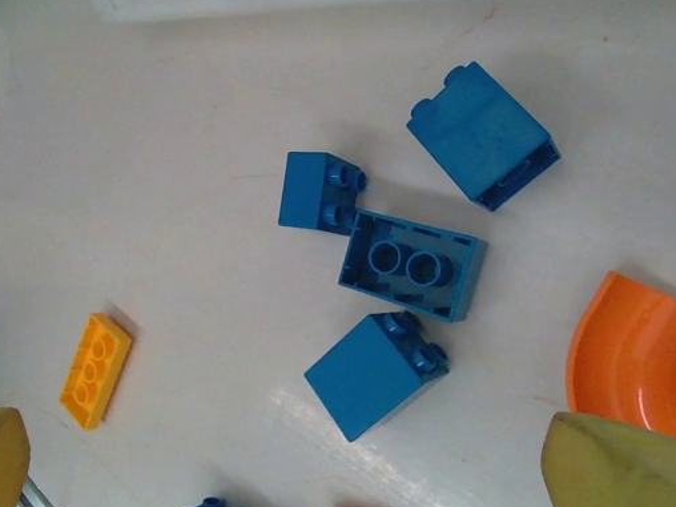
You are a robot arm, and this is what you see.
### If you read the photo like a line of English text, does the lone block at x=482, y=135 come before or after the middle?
after

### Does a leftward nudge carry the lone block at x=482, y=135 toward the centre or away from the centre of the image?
toward the centre

